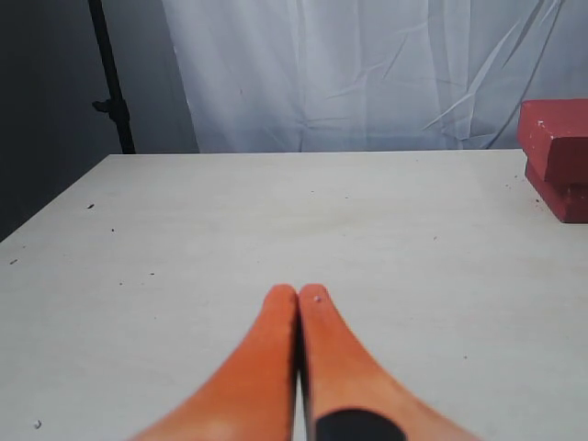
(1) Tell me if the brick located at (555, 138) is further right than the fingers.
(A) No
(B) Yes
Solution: B
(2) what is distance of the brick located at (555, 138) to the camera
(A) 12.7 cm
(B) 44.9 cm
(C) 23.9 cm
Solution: B
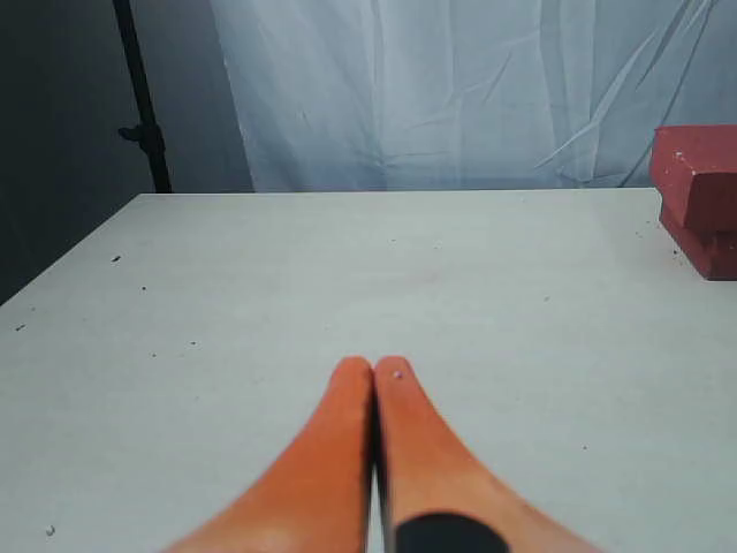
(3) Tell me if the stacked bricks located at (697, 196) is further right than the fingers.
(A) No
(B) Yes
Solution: B
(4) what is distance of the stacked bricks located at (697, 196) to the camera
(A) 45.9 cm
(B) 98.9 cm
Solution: A
